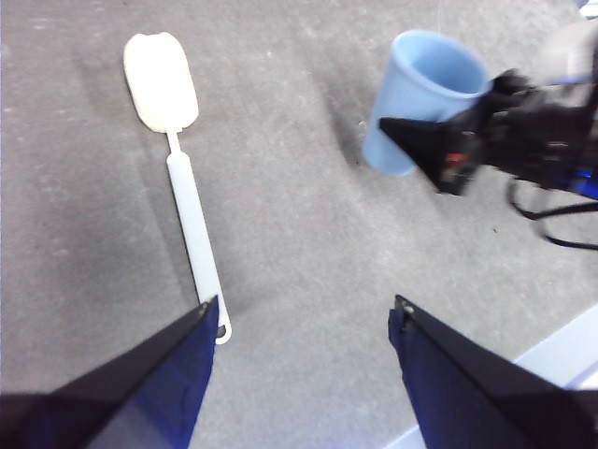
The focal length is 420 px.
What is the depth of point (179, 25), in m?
0.468
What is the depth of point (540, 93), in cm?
31.5
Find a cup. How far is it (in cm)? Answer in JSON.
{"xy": [412, 89], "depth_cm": 34.2}
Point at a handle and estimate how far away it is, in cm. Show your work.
Position in the image: (208, 287)
Endpoints: (175, 152), (222, 343)
Size in the image = sqrt((222 - 175)^2 + (343 - 152)^2) = 197 px
True size ≈ 16.7 cm
Distance = focal length * true size / size in the image = 420 * 16.7 / 197 = 35.6 cm
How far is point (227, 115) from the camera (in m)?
0.439
